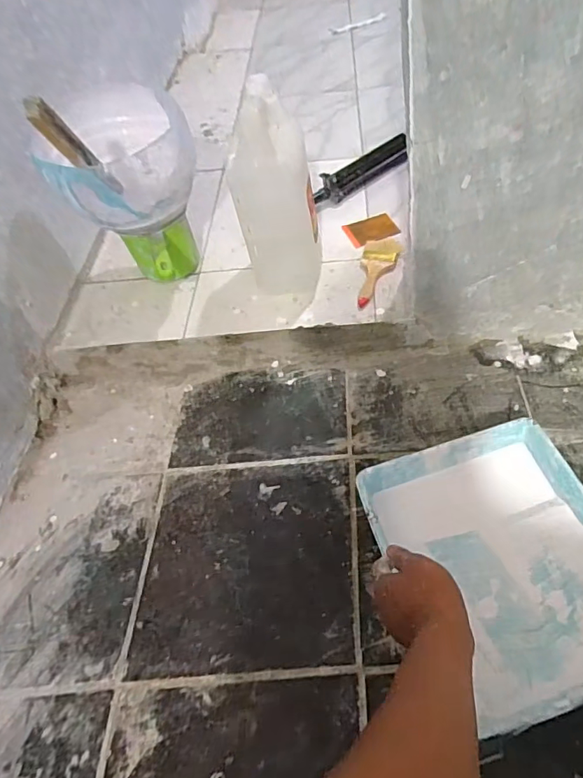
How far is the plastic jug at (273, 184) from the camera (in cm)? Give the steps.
Opposite edges: (250, 75), (287, 294)
Real size ≈ 38.5 cm
Apparent size = √((287 − 250)² + (294 − 75)²) = 222 px
Focal length ≈ 500 px
Depth = focal length × real size / apparent size = 500 × 38.5 / 222 = 86.7 cm
